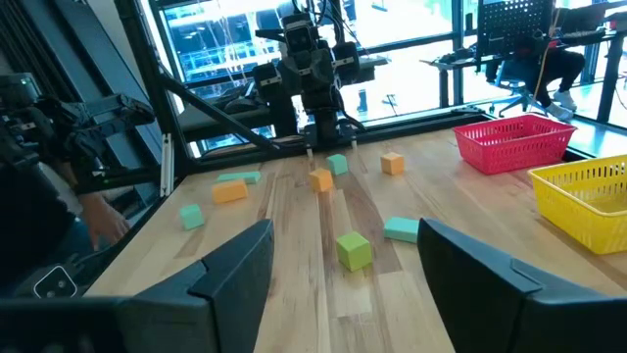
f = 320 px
The camera is separated from the green cube located at (354,245) by 36 centimetres.
The camera is separated from the green block located at (402,226) by 40 centimetres.
The camera is separated from the yellow bin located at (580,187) by 39 centimetres.
In the wrist view, the vertical jog that puts the tool tip in line with the green cube located at (354,245) is 14 centimetres down.
Measured sideways from the fingers, the position of the green cube located at (354,245) is 3 centimetres to the right.
Relative to the end effector, the green block located at (402,226) falls on the right.
The yellow bin lies to the gripper's right.
